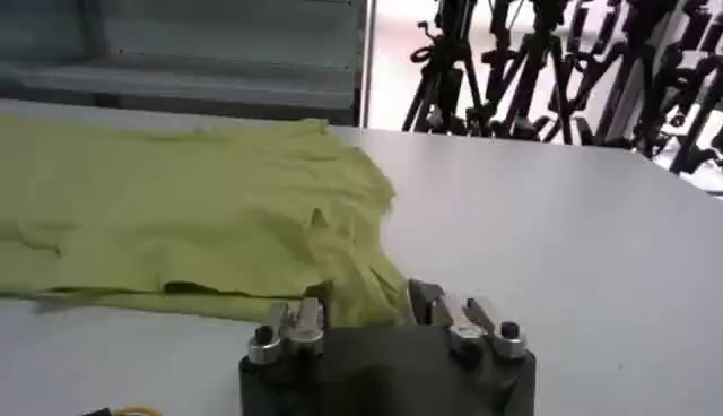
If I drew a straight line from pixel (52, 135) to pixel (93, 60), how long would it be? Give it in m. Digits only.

0.99

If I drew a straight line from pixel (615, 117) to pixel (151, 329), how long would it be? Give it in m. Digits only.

1.37

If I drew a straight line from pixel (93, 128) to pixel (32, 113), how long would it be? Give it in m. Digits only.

0.13

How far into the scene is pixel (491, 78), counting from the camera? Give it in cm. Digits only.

106

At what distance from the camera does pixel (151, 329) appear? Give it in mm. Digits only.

197

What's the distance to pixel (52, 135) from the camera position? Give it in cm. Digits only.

41

